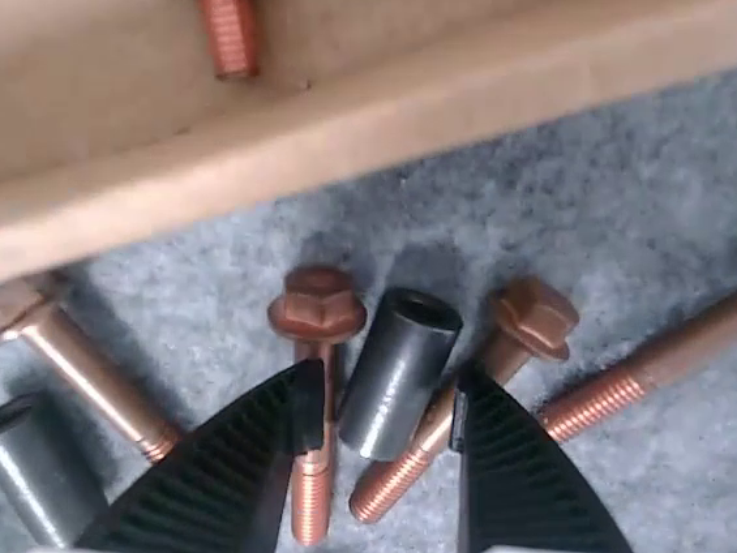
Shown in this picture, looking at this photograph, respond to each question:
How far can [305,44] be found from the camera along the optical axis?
11.2 cm

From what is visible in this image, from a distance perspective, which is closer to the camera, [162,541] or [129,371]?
[162,541]

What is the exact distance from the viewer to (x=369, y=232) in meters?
0.127

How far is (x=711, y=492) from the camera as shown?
149 millimetres

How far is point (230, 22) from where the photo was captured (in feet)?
0.333

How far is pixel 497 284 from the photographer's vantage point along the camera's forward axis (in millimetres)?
130

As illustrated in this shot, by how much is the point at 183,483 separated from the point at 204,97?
2.83 inches

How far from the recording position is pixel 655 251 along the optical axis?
0.126 meters

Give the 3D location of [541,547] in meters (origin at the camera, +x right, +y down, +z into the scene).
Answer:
(0.023, 0.036, 0.079)

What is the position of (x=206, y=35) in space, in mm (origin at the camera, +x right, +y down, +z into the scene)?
(-30, -45, 112)

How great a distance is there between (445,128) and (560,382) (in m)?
0.102

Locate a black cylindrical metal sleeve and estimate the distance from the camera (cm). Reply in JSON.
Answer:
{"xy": [402, 350], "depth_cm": 11.8}

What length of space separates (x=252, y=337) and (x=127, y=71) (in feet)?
0.201

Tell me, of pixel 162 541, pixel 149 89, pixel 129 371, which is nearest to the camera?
pixel 162 541

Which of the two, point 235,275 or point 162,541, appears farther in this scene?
point 235,275

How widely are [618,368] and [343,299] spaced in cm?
6.3

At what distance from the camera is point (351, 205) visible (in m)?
0.125

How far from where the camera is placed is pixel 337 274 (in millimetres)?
126
